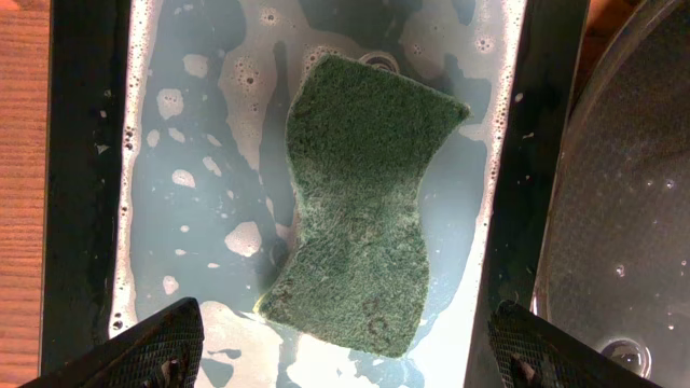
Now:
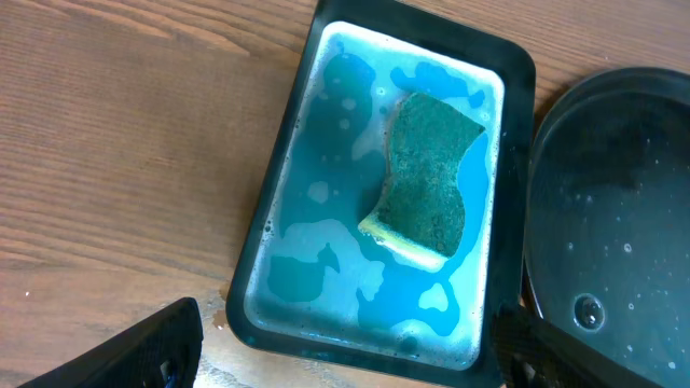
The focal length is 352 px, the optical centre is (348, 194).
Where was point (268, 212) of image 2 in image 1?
[112, 301]
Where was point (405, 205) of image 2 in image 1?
[318, 284]
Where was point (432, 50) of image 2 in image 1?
out of view
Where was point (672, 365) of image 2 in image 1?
out of view
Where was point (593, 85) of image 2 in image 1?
out of view
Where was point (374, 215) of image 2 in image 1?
[266, 307]
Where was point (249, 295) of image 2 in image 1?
out of view
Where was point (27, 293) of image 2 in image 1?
out of view
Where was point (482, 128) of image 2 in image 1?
[466, 108]
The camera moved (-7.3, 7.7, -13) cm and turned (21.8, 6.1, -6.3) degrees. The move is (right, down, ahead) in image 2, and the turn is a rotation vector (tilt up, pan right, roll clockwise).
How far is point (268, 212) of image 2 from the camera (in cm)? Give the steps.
Match in image 1: (112, 301)
Lens distortion: small
Corrected for the turn = (112, 301) rotated by (-21.8, -6.1, 6.3) degrees = (-32, 455)
Shift in x = -32 − 268 = -300 px
Pixels from centre = -32 − 348 = -380 px
Depth = (focal length × move right − pixels from centre × move ahead) ÷ shift = (352 × (-7.3) − (-380) × (-13)) ÷ (-300) = (-2569.6 − 4940) ÷ (-300) = -7509.6 ÷ (-300) = 25.0 cm
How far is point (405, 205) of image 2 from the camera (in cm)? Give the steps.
Match in image 1: (318, 284)
Lens distortion: small
Corrected for the turn = (318, 284) rotated by (-21.8, -6.1, 6.3) degrees = (249, 447)
Shift in y = 447 − 205 = 242 px
Pixels from centre = 447 − 194 = 253 px
Depth = (focal length × move down − pixels from centre × move ahead) ÷ shift = (352 × 7.7 − 253 × (-13)) ÷ 242 = (2710.4 − (-3289)) ÷ 242 = 5999.4 ÷ 242 = 24.8 cm
